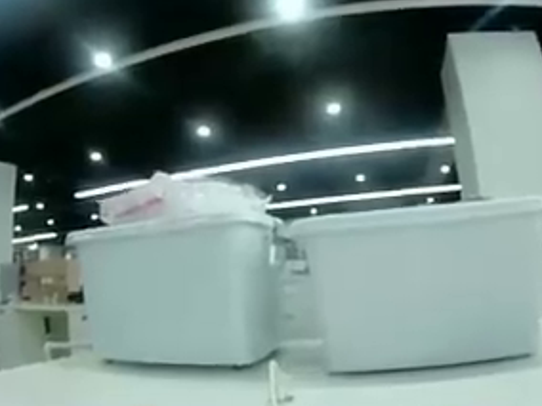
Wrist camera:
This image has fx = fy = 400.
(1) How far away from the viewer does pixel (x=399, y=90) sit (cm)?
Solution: Somewhere near 396.4 cm.
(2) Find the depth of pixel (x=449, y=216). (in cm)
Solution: Its depth is about 52.5 cm.
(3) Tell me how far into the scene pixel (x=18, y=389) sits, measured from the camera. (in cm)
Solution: Approximately 49.5 cm.
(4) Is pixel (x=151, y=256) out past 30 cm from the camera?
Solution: yes
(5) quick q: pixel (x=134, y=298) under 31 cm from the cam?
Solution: no
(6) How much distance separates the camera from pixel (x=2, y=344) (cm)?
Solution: It's roughly 303.4 cm from the lens.
